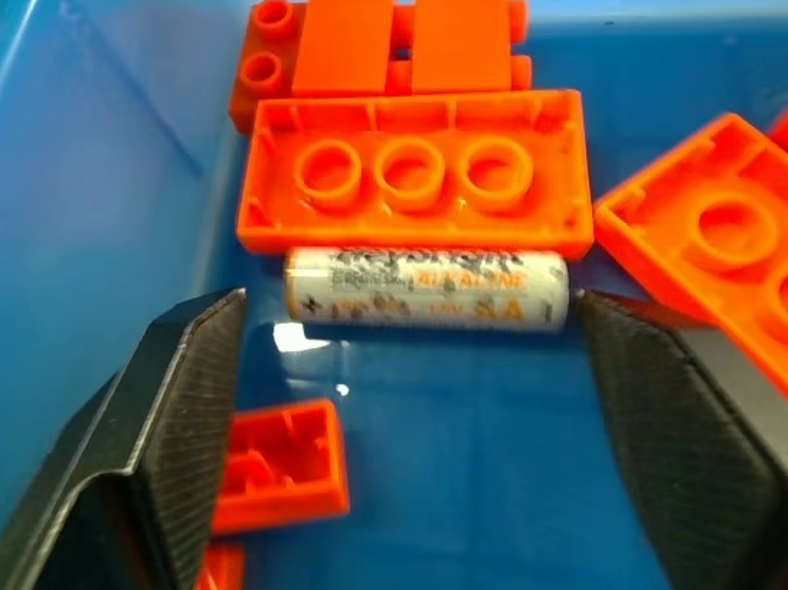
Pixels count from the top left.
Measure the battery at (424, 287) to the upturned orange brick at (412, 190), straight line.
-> 2.0 cm
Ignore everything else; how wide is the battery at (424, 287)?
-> 1.4 cm
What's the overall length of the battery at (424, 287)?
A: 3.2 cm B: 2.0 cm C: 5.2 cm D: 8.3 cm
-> C
